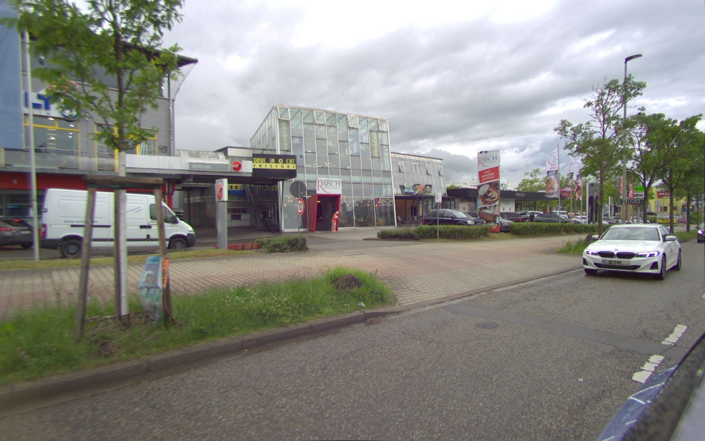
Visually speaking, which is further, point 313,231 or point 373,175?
point 373,175

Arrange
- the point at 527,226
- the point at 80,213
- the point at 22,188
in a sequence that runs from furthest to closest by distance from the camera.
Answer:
the point at 527,226 → the point at 22,188 → the point at 80,213

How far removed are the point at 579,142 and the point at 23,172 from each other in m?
28.8

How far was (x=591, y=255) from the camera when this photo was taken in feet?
34.4

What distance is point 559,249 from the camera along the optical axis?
1588cm

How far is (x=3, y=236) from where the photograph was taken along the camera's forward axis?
1657cm

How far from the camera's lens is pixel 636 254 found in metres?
9.66

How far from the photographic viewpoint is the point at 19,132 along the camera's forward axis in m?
9.45

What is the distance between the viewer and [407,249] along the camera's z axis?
14.4 meters

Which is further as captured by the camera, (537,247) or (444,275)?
(537,247)

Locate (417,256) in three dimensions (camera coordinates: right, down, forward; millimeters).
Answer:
(2325, 1297, 12161)

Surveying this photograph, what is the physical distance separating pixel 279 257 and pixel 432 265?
4.51m

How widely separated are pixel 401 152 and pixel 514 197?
78.7 feet

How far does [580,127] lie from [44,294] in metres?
21.1

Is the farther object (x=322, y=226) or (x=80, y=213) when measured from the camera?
(x=322, y=226)

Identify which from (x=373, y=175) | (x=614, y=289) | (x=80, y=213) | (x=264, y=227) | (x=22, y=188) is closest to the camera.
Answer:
(x=614, y=289)

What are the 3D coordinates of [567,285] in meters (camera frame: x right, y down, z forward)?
(5.16, 1.56, 8.57)

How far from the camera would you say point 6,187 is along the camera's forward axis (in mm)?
19739

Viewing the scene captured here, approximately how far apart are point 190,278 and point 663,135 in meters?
25.7

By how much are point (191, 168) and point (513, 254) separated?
19.2 meters

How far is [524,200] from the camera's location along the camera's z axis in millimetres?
58268

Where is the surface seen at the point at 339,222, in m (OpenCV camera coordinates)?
(-0.71, 0.46, 30.72)

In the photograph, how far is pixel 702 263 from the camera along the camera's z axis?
41.3 ft
